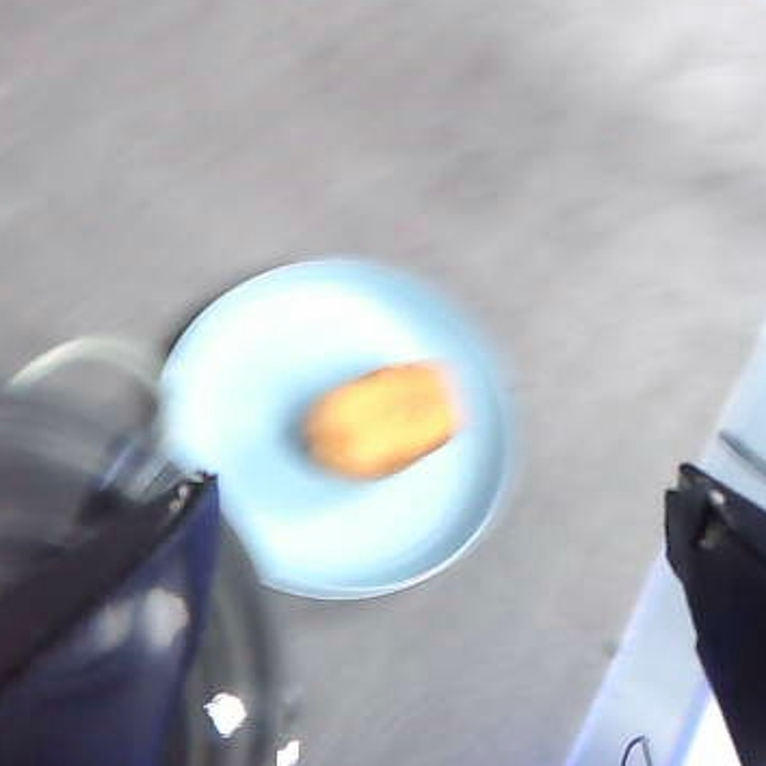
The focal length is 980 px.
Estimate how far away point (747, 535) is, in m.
0.11
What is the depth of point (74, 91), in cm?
63.3
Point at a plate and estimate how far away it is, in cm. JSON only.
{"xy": [306, 327], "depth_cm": 58.9}
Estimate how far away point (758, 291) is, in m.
0.70
